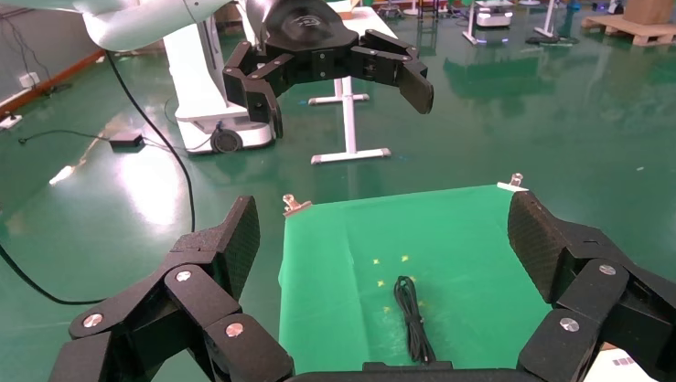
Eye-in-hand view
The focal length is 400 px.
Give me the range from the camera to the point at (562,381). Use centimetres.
6.6
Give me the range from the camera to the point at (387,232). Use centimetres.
86.6
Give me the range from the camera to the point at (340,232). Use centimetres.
87.7
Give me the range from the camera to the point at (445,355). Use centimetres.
61.7
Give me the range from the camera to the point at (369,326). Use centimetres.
67.2
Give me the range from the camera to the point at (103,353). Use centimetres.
8.0
